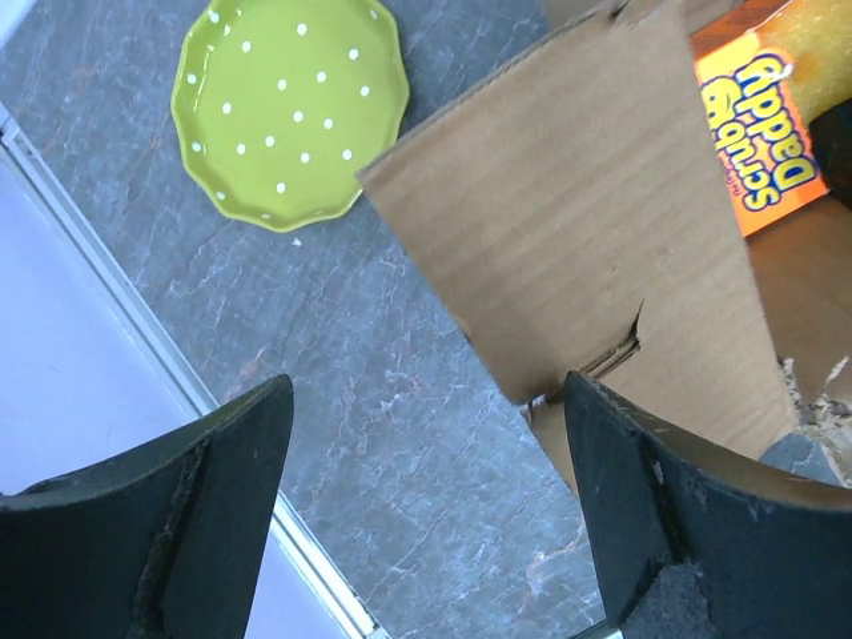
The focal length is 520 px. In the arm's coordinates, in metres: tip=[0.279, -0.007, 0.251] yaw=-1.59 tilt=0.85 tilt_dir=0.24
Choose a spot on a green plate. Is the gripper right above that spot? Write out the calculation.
Green plate: at (290, 92)
Spot straight below the gripper: (526, 326)
Offset right in the image ≈ -0.179 m
Offset up in the image ≈ 0.179 m
Image right, in the arm's axes = (cos(yaw), sin(yaw)) = (cos(-1.59), sin(-1.59)) = (-0.019, -1.000)
Image up, in the arm's axes = (-sin(yaw), cos(yaw)) = (1.000, -0.019)
Move = offset right × image right + offset up × image up = -0.179 × (-0.019, -1.000) + 0.179 × (1.000, -0.019) = (0.182, 0.176) m
New position = tip + move = (0.279, -0.007) + (0.182, 0.176) = (0.461, 0.169) m
Distance to move = √(0.182² + 0.176²) = 0.253 m
Lined up (within 0.02 m)? 0.253 ≥ 0.02, so no
